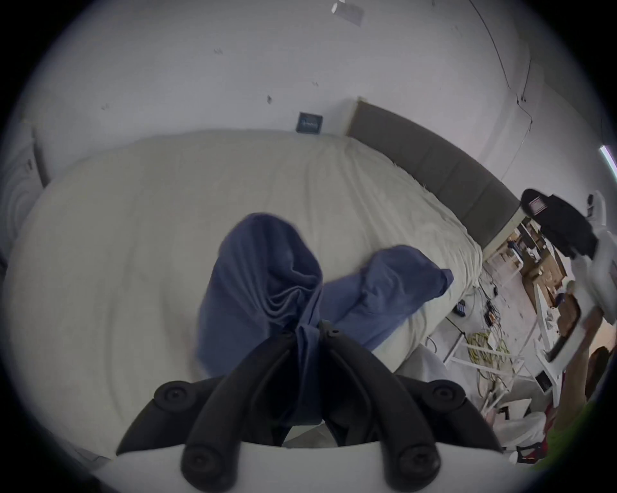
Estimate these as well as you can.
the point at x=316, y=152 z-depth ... 27.9 inches.
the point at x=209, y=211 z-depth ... 13.7 inches.
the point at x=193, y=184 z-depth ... 15.4 inches.
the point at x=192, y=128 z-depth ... 29.1 inches.
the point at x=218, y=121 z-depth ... 31.1 inches.
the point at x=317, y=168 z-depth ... 23.5 inches.
